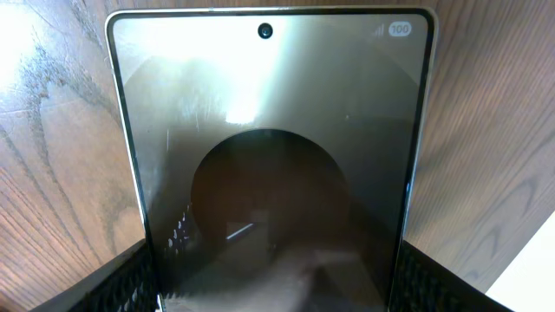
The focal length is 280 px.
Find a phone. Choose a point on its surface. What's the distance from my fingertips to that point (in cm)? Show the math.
Where the fingertips would meet: pixel (277, 256), depth ≈ 9.5 cm
Phone: pixel (272, 94), depth ≈ 7.5 cm
Forward = object depth - fingertip depth = 7.5 - 9.5 = -2.0 cm
Right of the fingertips ≈ -0.1 cm
Down from the fingertips ≈ -5.0 cm
Straight-line distance = √(forward² + right² + down²) = √((-2.0)² + (-0.1)² + (-5.0)²) = 5.4 cm
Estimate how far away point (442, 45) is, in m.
0.22
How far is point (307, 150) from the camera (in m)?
0.08
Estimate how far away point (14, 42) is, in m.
0.15
